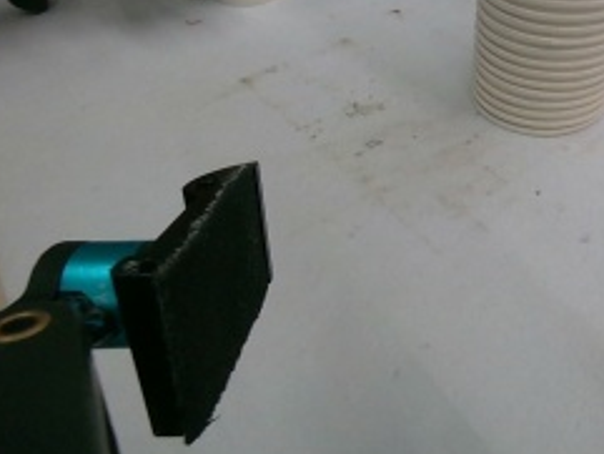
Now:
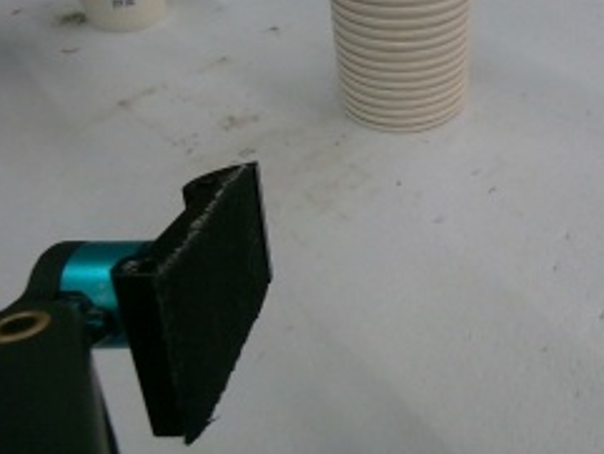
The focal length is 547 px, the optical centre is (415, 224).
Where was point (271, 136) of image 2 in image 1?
[399, 128]
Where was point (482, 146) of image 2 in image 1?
out of view
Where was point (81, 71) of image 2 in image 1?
[204, 44]
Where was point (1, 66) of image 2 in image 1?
[128, 34]
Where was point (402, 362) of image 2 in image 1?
[552, 401]
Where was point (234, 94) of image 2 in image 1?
[358, 79]
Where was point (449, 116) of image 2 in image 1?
[592, 122]
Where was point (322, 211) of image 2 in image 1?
[456, 217]
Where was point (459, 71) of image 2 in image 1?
out of view
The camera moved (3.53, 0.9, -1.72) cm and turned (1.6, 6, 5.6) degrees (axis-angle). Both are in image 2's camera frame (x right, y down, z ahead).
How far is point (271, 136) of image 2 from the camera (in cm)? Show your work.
In image 1: (399, 128)
Lens distortion: small
Without the rotation = (399, 128) rotated by (-1.6, -6, -5.6) degrees = (333, 148)
Disparity in x = 333 − 271 = 62 px
Pixels from centre = 333 − 415 = -82 px
Depth = (focal length × move right − pixels from centre × move ahead) / disparity = (547 × 3.53 − (-82) × (-1.72)) / 62 = (1930.91 − 141.04) / 62 = 1789.87 / 62 = 28.9 cm
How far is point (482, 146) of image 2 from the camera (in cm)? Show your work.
In image 1: out of view, so can't triangulate
Depth by eye ≈ 28.2 cm
